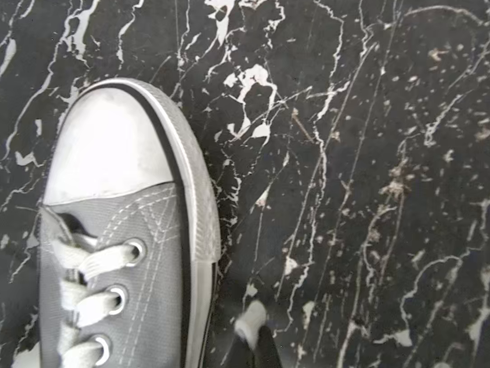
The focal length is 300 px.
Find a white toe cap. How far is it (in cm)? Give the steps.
Position in the image: (109, 159)
Opposite edges: (90, 91), (109, 197)
Apparent size = sqrt((109 - 90)^2 + (197 - 91)^2) = 108 px
Real size ≈ 5.0 cm
Distance = focal length * real size / apparent size = 300 * 5.0 / 108 = 13.9 cm
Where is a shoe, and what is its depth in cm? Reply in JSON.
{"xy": [130, 219], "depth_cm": 12.0}
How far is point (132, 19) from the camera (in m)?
0.197
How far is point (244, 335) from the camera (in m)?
0.088
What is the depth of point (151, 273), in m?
0.116
